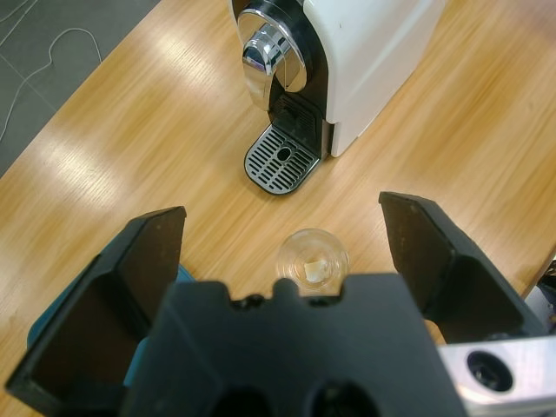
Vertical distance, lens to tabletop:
337mm
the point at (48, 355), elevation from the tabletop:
285mm
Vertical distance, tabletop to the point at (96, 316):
271mm
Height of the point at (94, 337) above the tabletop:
271mm
